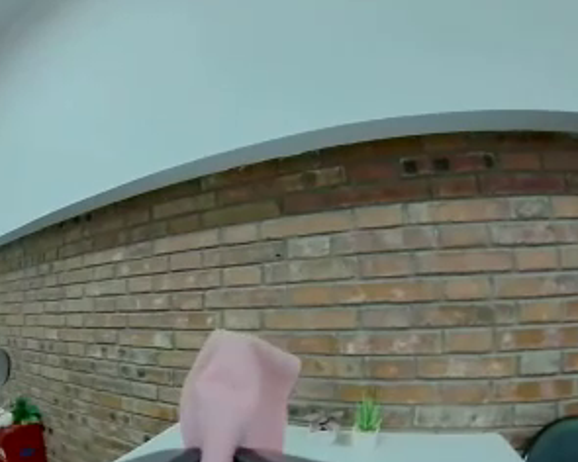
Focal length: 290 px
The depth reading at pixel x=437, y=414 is 58.3 centimeters.
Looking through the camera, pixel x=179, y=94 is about 77.7 centimeters away.
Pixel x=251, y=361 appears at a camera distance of 11.8 centimeters.
